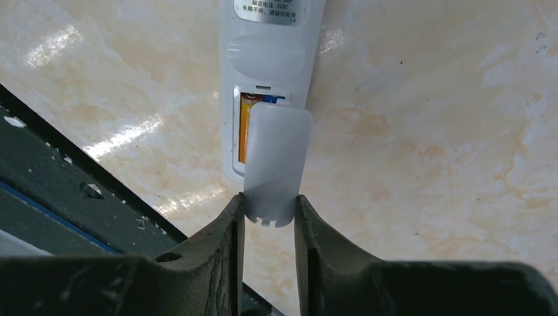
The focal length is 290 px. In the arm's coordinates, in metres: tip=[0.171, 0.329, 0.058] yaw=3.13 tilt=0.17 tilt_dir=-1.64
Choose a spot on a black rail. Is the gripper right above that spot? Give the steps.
Black rail: at (59, 185)
Spot straight below the gripper: (271, 199)
Offset right in the picture ≈ -0.156 m
Offset up in the picture ≈ -0.038 m (measured parallel to the ground, though from here the point appears above the landing spot)
Picture right, in the arm's axes = (cos(yaw), sin(yaw)) = (cos(3.13), sin(3.13)) = (-1.000, 0.012)
Picture up, in the arm's axes = (-sin(yaw), cos(yaw)) = (-0.012, -1.000)
Move = offset right × picture right + offset up × picture up = -0.156 × (-1.000, 0.012) + (-0.038) × (-0.012, -1.000) = (0.156, 0.036) m
New position = tip + move = (0.171, 0.329) + (0.156, 0.036) = (0.327, 0.365) m
Length of the move = √(0.156² + 0.036²) = 0.160 m
Lined up (within 0.02 m)? 0.160 ≥ 0.02, so no
